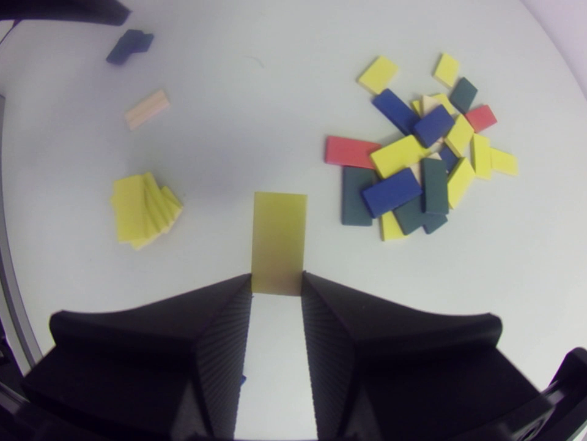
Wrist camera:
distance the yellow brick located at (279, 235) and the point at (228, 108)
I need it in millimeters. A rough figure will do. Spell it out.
One hundred thirty-two millimetres.
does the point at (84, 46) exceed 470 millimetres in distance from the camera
No.
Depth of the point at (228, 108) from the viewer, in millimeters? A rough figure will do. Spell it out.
Two hundred four millimetres.
